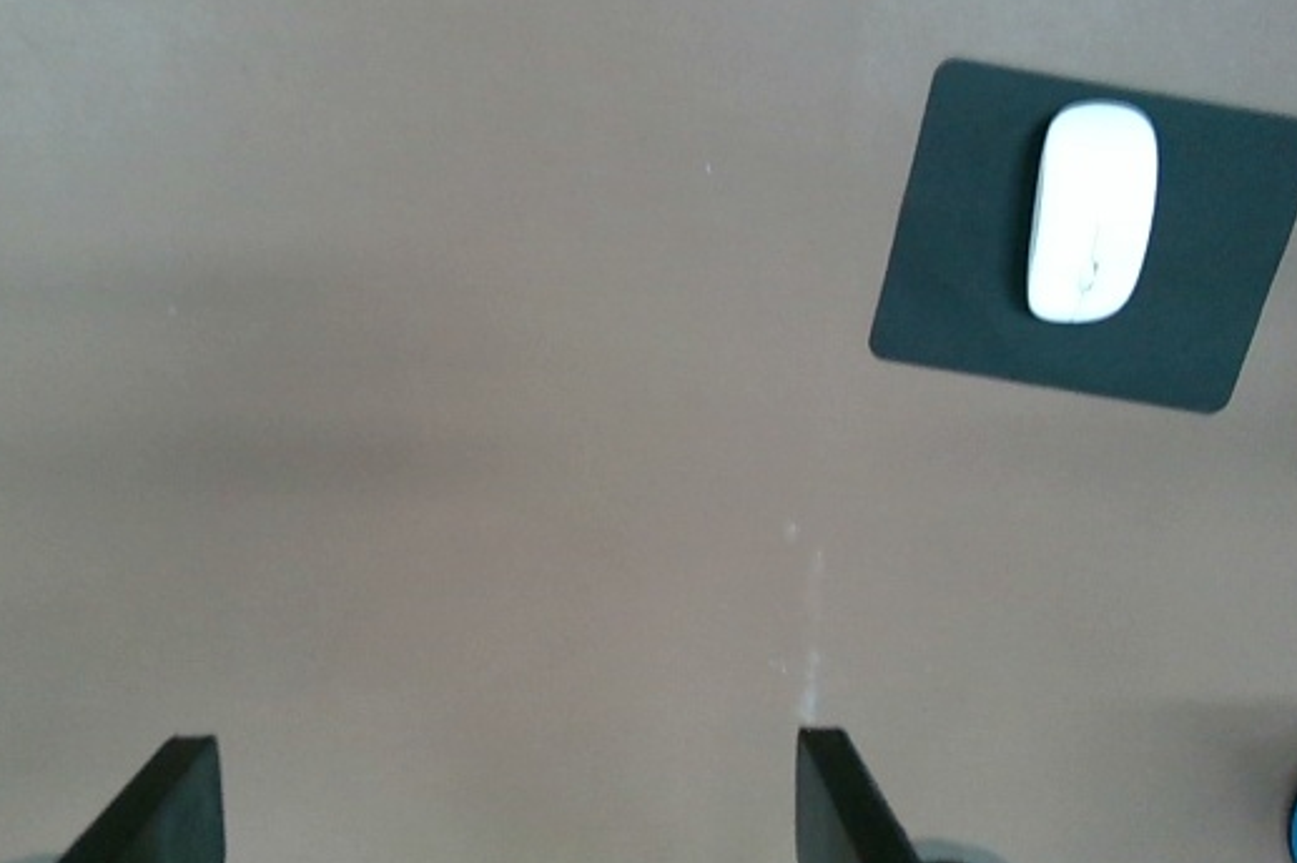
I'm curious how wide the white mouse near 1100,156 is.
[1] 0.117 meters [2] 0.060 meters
2

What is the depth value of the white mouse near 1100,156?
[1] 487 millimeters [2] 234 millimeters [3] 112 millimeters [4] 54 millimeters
1

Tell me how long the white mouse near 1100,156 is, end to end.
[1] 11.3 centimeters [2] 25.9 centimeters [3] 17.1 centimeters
1

